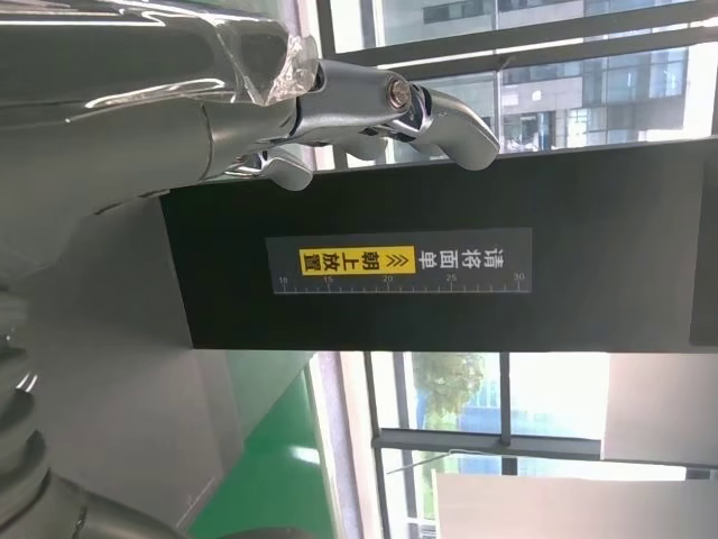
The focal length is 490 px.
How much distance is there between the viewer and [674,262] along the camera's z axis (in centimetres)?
32.9

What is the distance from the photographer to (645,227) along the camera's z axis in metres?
0.327

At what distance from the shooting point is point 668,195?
0.319 metres

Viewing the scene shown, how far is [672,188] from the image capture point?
317 millimetres

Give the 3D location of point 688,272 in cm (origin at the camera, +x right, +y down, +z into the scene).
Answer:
(22.9, 0.2, 32.9)

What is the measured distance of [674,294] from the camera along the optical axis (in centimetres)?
33.5

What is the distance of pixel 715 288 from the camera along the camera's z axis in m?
0.328

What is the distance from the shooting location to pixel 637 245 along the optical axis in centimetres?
33.1

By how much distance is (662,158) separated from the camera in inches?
12.38

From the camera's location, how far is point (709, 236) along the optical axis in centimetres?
32.0
